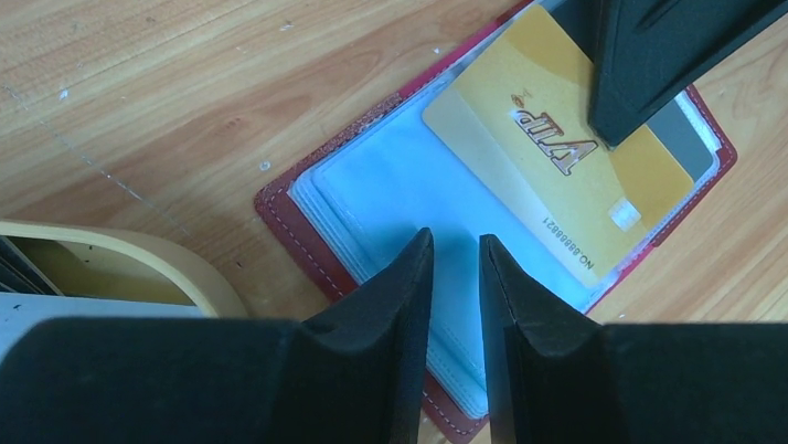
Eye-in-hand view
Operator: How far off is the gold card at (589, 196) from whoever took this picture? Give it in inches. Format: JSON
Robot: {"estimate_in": 6.4}
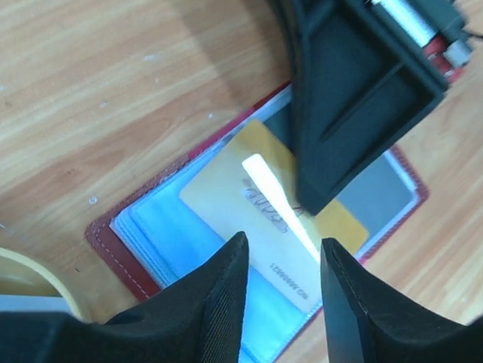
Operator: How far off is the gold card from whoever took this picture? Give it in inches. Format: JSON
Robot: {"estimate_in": 7.6}
